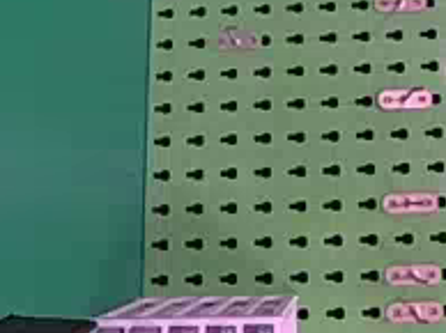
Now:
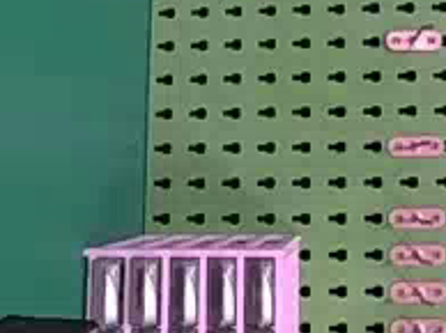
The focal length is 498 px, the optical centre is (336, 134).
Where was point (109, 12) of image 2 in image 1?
[108, 82]
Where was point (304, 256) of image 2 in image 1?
[302, 315]
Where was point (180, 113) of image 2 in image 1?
[178, 175]
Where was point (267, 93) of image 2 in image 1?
[263, 153]
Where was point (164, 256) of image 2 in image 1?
[163, 325]
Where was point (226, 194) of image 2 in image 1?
[223, 254]
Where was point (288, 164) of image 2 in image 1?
[284, 223]
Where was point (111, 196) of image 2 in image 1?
[110, 263]
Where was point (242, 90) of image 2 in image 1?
[238, 151]
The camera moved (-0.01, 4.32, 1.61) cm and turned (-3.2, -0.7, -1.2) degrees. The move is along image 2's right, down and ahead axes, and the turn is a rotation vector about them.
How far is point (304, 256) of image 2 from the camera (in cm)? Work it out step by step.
Same point in image 1: (302, 315)
Lens distortion: small
Corrected for the turn = (302, 315) rotated by (3.2, 0.7, 1.2) degrees = (305, 283)
Shift in y = 283 - 256 = 27 px
Pixels from centre = 283 - 134 = 149 px
Depth = (focal length · move down - pixels from centre · move ahead) / shift = (498 · 4.32 - 149 · 1.61) / 27 = (2151.36 - 239.89) / 27 = 1911.47 / 27 = 70.8 cm
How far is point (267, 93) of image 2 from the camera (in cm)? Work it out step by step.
Same point in image 1: (263, 153)
Lens distortion: small
Corrected for the turn = (263, 153) rotated by (3.2, 0.7, 1.2) degrees = (269, 124)
Shift in y = 124 - 93 = 31 px
Pixels from centre = 124 - 134 = -10 px
Depth = (focal length · move down - pixels from centre · move ahead) / shift = (498 · 4.32 - (-10) · 1.61) / 31 = (2151.36 - (-16.1)) / 31 = 2167.46 / 31 = 69.9 cm
